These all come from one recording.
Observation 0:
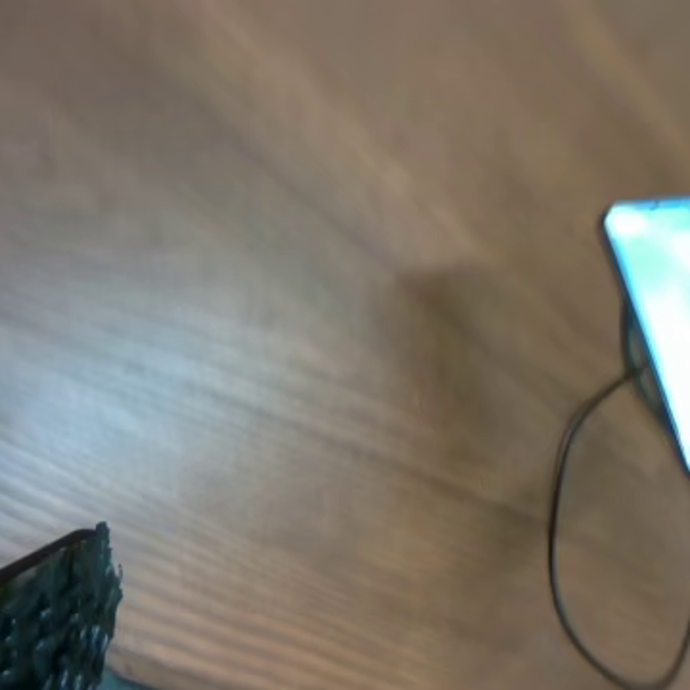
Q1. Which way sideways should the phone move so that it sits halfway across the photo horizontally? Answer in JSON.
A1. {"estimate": "left"}

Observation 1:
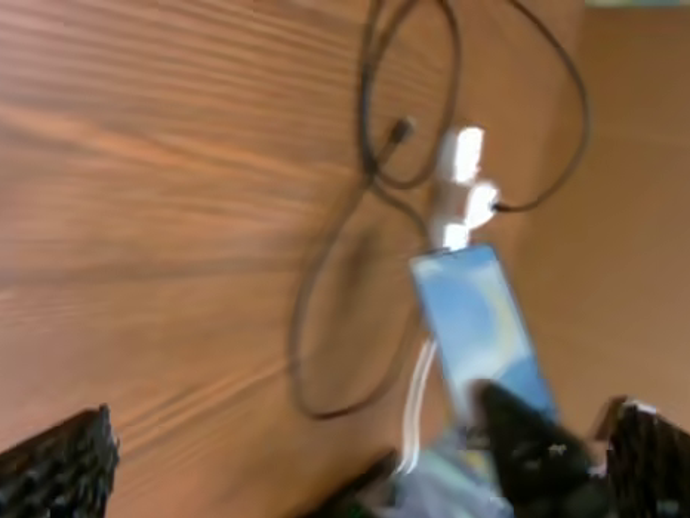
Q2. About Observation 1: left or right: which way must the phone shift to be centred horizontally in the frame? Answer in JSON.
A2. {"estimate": "left"}

